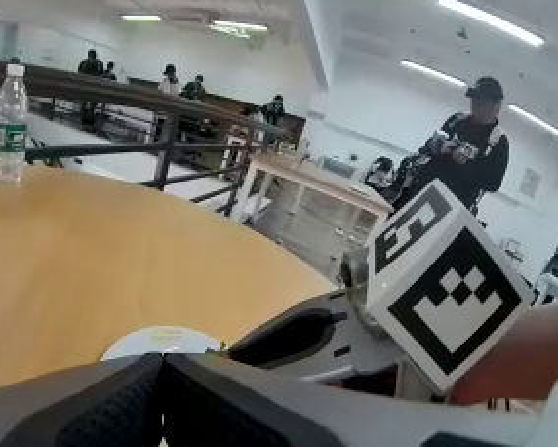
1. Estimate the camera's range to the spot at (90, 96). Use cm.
69.0 cm
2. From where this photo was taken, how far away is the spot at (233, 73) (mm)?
5581 mm
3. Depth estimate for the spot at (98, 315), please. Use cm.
25.3 cm
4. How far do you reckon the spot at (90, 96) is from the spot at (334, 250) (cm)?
290.8 cm
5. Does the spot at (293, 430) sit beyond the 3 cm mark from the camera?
yes
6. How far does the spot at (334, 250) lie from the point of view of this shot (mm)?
3292 mm
